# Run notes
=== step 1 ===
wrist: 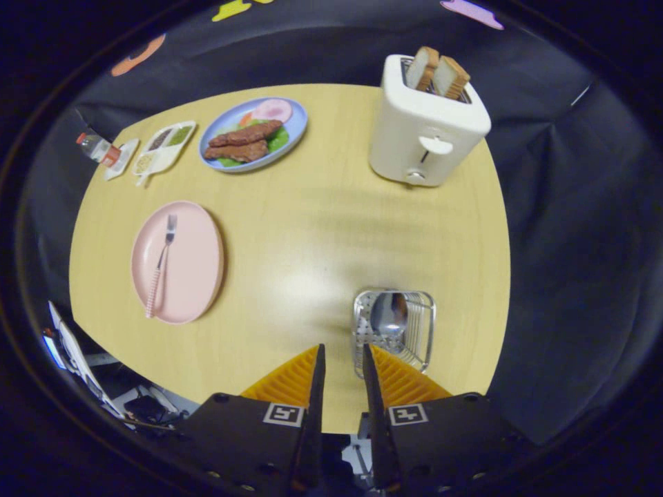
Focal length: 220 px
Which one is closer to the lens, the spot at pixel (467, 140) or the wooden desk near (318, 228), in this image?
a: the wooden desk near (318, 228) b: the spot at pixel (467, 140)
b: the spot at pixel (467, 140)
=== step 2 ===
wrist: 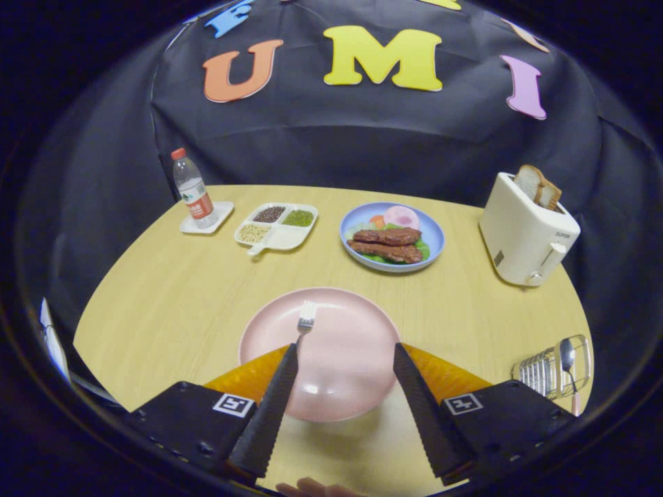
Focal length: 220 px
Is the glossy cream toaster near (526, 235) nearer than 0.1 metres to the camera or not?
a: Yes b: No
b: No
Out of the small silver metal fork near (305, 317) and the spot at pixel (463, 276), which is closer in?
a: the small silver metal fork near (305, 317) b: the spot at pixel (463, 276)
a: the small silver metal fork near (305, 317)
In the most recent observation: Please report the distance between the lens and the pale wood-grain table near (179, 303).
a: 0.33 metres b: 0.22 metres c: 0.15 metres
a: 0.33 metres
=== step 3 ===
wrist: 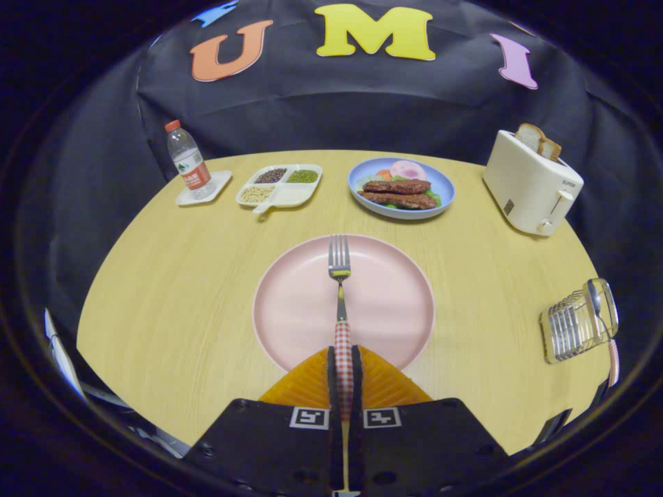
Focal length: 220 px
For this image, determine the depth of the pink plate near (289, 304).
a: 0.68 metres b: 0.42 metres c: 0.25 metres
c: 0.25 metres
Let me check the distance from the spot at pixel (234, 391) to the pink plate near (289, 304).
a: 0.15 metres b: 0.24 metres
a: 0.15 metres
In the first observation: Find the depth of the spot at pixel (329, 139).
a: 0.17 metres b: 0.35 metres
b: 0.35 metres
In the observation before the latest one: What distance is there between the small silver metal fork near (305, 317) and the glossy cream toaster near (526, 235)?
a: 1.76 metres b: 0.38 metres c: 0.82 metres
b: 0.38 metres
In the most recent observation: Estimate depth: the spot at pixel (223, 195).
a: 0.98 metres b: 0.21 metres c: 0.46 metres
c: 0.46 metres
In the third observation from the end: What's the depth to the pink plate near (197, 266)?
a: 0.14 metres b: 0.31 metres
b: 0.31 metres
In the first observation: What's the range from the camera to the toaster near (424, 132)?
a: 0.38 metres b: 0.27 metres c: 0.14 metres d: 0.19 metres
d: 0.19 metres
